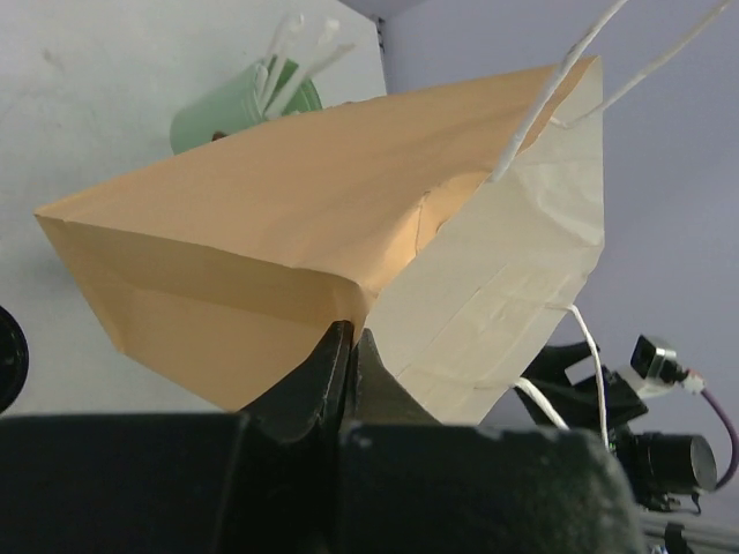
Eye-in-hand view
* **the spot at (105,113) ↔ the spot at (101,36) distance (cm):** 8.7
* **the spot at (457,40) depth value (cm):** 89.4
* **straight-line distance the spot at (371,444) to the spot at (701,451) (cm):** 56.7
* **the spot at (196,404) camera range (cm):** 52.9
* **depth of the spot at (105,113) (cm):** 48.4
